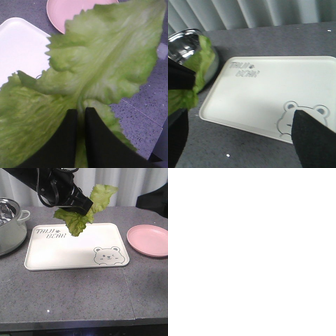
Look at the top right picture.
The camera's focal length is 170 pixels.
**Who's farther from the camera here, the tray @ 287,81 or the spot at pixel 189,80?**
the tray @ 287,81

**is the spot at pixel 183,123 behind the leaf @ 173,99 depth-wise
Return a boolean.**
false

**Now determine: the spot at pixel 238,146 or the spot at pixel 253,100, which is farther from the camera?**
the spot at pixel 253,100

